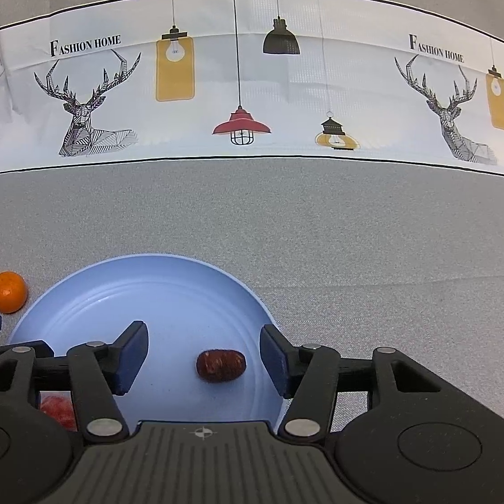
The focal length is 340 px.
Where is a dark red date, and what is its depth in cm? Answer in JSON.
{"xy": [220, 365], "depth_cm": 20.8}
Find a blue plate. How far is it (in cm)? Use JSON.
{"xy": [140, 291], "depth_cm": 26.9}
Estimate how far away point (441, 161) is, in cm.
40.5
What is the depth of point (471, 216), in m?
0.318
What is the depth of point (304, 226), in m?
0.324
